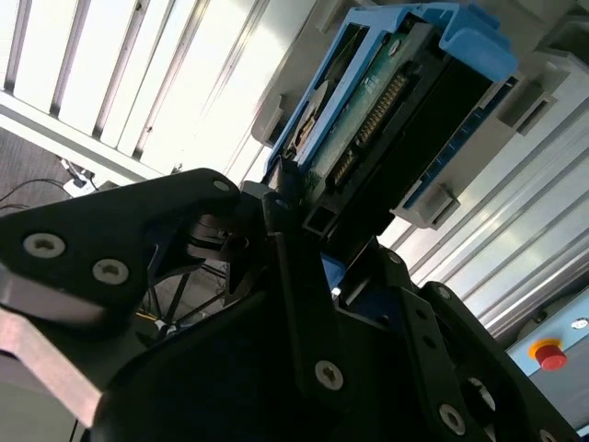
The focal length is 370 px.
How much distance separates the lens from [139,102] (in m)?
0.328

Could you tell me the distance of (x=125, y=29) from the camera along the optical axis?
29.7cm

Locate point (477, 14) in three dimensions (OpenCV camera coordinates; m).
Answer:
(0.048, -0.054, 0.095)

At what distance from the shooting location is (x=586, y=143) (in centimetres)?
33.6

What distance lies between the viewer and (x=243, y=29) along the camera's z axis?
0.294 meters

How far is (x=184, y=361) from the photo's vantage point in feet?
0.206

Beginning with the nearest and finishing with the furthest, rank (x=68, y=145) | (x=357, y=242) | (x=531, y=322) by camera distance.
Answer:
(x=357, y=242)
(x=68, y=145)
(x=531, y=322)

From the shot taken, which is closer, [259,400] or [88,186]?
[259,400]

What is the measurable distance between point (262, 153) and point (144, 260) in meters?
0.285

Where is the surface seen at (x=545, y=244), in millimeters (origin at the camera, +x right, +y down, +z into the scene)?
(278, 28, 397)

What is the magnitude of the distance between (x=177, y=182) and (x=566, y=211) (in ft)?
1.374

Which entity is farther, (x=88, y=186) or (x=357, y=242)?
(x=88, y=186)

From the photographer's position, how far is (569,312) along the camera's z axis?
40.1 cm

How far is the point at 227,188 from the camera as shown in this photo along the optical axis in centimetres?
11.0

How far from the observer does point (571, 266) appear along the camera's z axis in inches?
16.23

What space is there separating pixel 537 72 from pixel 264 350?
336mm

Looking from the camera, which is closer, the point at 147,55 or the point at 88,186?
the point at 147,55

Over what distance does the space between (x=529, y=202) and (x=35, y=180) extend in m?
1.518

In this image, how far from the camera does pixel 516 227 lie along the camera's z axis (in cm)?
38.7

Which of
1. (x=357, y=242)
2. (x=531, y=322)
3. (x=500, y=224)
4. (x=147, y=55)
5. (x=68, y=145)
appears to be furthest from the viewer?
(x=531, y=322)

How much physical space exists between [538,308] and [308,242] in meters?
0.463

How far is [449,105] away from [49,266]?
100 millimetres

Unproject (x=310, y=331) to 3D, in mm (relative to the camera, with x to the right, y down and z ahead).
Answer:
(4, 22, 72)
